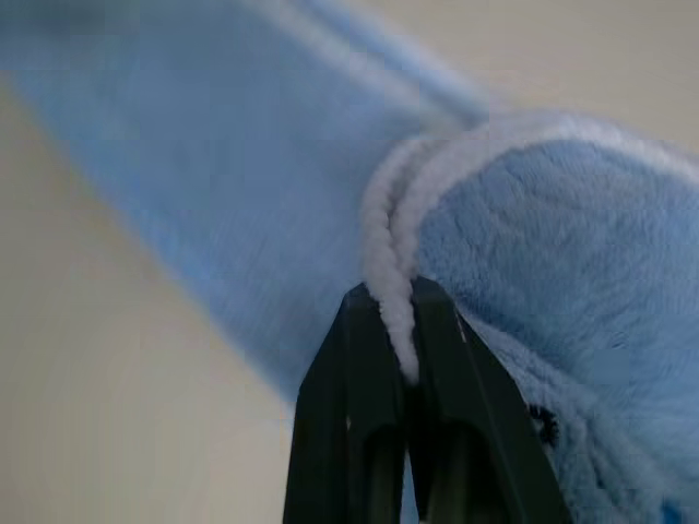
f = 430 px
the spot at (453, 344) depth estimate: 66 mm.
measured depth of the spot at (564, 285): 95 mm.
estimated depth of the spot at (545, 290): 95 mm.
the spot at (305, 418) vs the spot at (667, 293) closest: The spot at (305, 418).
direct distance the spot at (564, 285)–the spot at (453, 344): 44 mm.
